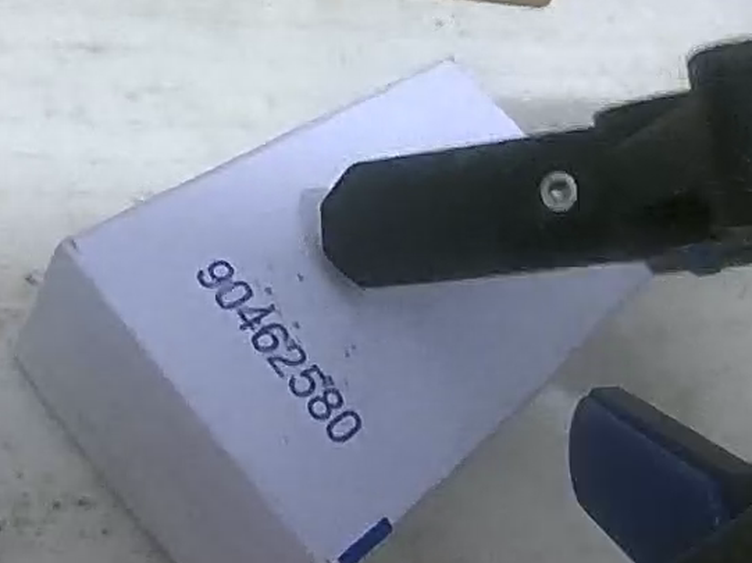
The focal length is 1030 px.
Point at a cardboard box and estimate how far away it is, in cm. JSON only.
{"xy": [267, 409], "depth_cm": 16.1}
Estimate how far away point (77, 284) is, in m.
0.167
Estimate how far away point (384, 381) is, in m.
0.172
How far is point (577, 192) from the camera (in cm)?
14.9
